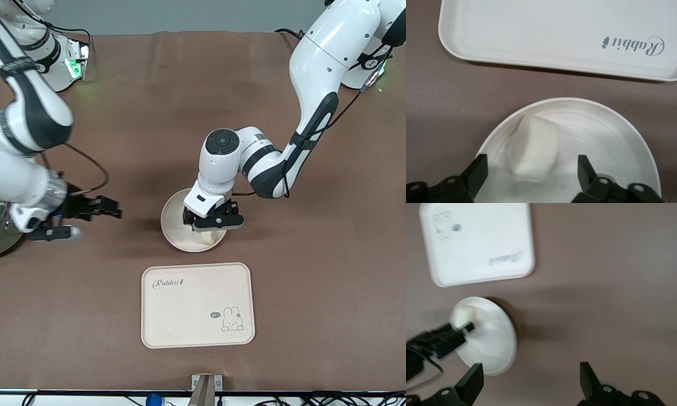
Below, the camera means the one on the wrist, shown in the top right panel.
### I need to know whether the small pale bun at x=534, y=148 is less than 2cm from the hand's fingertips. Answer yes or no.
no

